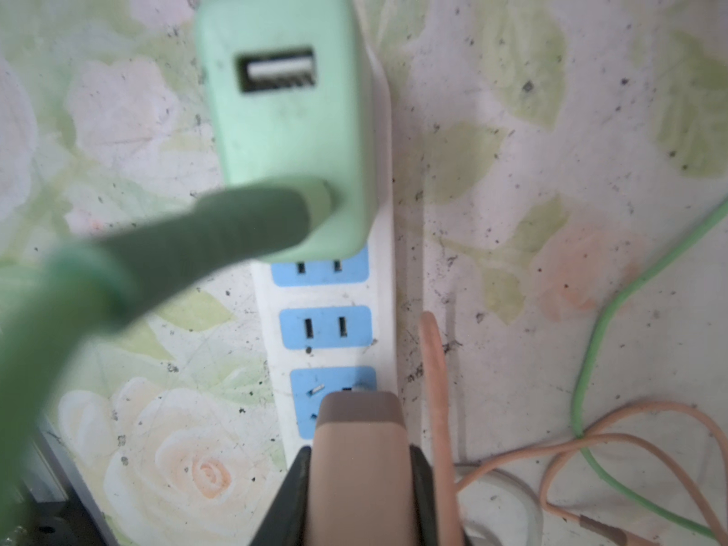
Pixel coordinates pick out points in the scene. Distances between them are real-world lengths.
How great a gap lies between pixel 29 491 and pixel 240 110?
27.3cm

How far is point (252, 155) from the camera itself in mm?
67

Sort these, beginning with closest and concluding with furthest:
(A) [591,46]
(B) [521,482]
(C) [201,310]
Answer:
1. (A) [591,46]
2. (C) [201,310]
3. (B) [521,482]

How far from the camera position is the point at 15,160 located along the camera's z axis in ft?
0.421

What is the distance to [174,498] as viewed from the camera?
0.602 feet

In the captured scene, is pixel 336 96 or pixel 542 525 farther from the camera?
pixel 542 525

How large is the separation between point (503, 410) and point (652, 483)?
10.1 cm

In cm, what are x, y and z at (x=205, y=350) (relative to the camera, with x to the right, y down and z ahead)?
(-8.0, 3.7, 15.2)

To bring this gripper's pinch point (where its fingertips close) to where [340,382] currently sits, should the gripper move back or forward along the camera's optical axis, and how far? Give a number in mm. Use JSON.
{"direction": "forward", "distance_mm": 28}

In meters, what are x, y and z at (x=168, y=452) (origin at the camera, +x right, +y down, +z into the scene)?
(-0.114, 0.097, 0.172)

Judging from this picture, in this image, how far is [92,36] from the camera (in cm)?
11.5

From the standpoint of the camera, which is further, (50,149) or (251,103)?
(50,149)

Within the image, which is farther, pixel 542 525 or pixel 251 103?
pixel 542 525

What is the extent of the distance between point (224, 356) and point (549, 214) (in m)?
0.162

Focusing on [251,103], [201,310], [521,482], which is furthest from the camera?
[521,482]

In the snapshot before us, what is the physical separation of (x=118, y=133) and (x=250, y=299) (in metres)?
0.081

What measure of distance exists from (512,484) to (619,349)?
0.089 metres

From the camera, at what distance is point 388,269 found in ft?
0.353

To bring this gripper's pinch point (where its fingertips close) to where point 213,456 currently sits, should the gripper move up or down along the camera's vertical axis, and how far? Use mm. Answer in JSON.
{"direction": "down", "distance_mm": 45}

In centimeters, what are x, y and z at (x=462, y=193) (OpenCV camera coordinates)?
(4.1, -3.0, 12.8)

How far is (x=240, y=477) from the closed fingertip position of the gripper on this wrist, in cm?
12.6

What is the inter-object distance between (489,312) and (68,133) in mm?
193

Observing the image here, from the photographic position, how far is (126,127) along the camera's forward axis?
0.406 feet

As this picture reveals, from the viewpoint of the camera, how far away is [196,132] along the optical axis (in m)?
0.124

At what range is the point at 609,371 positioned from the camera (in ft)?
0.492

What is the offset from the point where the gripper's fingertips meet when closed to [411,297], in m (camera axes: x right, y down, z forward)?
(0.022, -0.043, 0.049)

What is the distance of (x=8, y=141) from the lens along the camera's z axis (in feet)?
0.414
